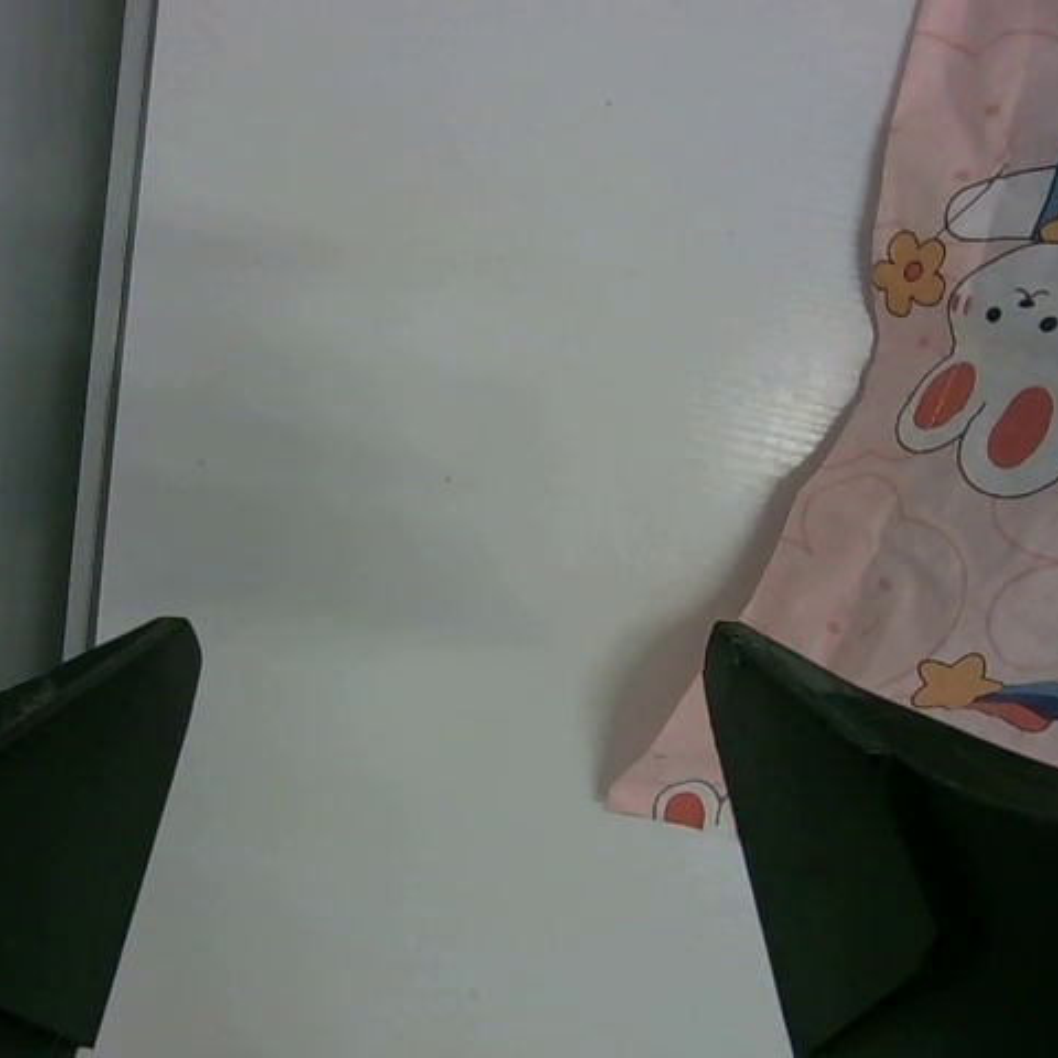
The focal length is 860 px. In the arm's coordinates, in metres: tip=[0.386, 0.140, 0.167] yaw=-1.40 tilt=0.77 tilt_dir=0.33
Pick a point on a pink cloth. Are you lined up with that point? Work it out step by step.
Pink cloth: pixel (975, 560)
Going straight down, the gripper lands at: (534, 531)
Gap right in the picture: about 0.148 m
Gap up in the picture: about -0.008 m
Picture right, in the arm's axes = (cos(yaw), sin(yaw)) = (cos(-1.40), sin(-1.40)) = (0.170, -0.985)
Picture up, in the arm's axes = (-sin(yaw), cos(yaw)) = (0.985, 0.170)
Move = gap right * picture right + gap up * picture up = 0.148 * (0.170, -0.985) + (-0.008) * (0.985, 0.170) = (0.017, -0.147) m
New position = tip + move = (0.386, 0.140) + (0.017, -0.147) = (0.403, -0.007) m
Length of the move = sqrt(0.017^2 + (-0.147)^2) = 0.148 m
Lined up (within 0.02 m)? 0.148 >= 0.02, so no
